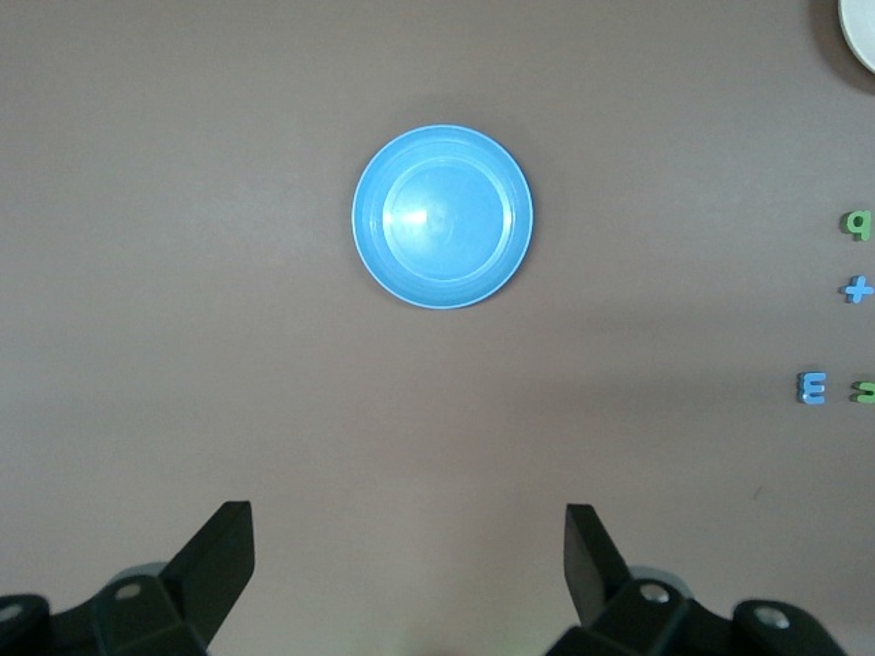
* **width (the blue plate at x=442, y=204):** 8 in
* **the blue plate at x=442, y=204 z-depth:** 24 in
